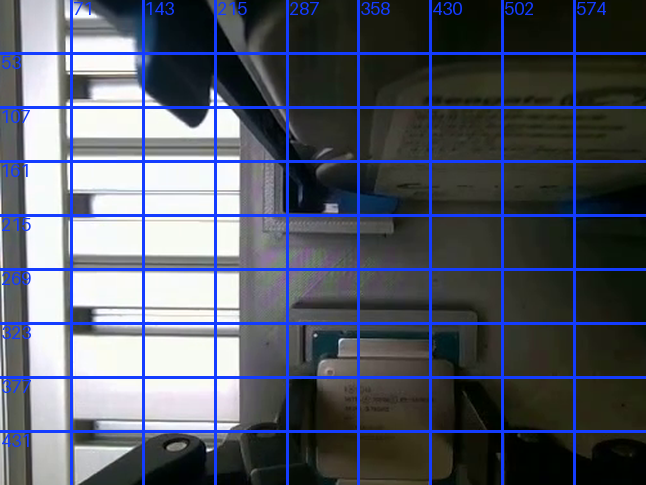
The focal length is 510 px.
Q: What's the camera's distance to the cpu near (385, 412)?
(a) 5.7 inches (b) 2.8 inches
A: a
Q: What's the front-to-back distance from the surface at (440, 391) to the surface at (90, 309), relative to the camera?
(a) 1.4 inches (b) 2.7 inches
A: a
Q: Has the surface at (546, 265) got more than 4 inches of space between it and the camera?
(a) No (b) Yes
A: b
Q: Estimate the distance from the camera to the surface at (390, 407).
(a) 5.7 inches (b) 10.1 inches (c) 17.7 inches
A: a
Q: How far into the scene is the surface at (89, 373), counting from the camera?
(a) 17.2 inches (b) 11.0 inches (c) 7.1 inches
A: c
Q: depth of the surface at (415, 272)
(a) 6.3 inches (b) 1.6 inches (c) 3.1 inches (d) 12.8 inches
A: a
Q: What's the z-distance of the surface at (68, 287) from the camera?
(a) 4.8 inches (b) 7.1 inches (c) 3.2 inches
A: b
